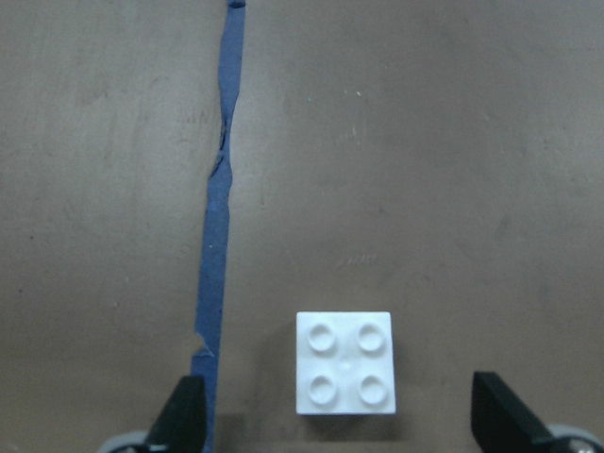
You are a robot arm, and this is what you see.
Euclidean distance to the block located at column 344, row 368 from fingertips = 2 cm.
